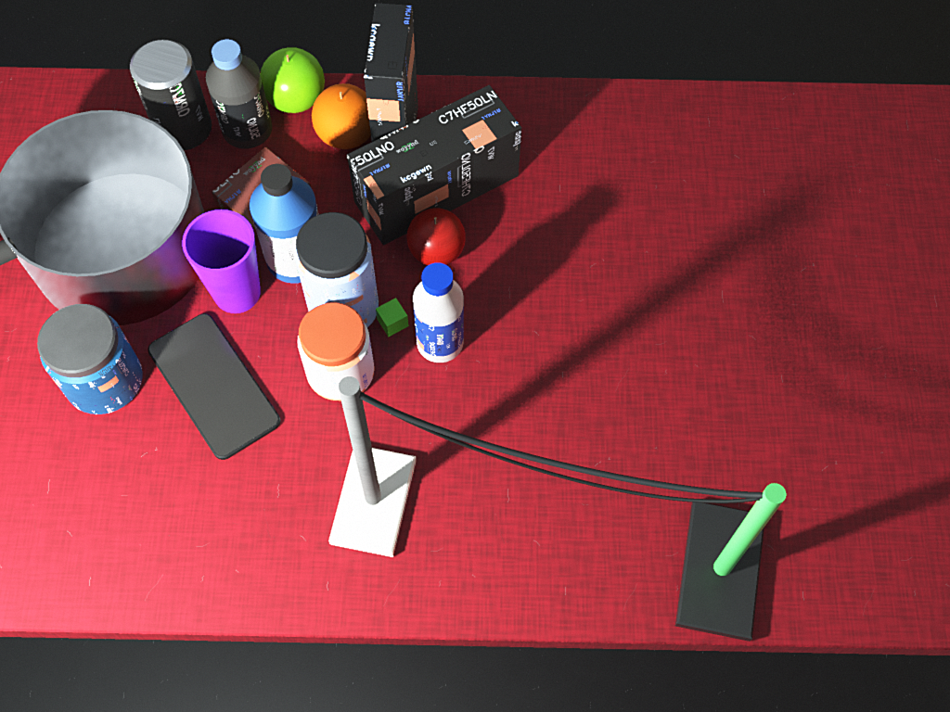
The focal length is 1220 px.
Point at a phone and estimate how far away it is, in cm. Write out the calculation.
Pixel: (213, 386)
Edges: (182, 406), (244, 365)
Size in pixels = sqrt((244 - 182)^2 + (406 - 365)^2) = 74 px
Actual size ≈ 7.6 cm
Distance = focal length * actual size / size in pixels = 1220 * 7.6 / 74 = 125.3 cm
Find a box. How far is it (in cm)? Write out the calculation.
Pixel: (435, 162)
Edges: (356, 204), (518, 123)
Size in pixels = sqrt((518 - 356)^2 + (204 - 123)^2) = 181 px
Actual size ≈ 19.7 cm
Distance = focal length * actual size / size in pixels = 1220 * 19.7 / 181 = 132.8 cm
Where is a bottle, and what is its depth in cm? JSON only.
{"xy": [281, 218], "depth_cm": 122.0}
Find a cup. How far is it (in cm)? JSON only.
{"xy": [224, 249], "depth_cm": 128.8}
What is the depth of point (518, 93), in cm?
143.7
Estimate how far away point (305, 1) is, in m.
2.610
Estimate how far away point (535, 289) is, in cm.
132.5
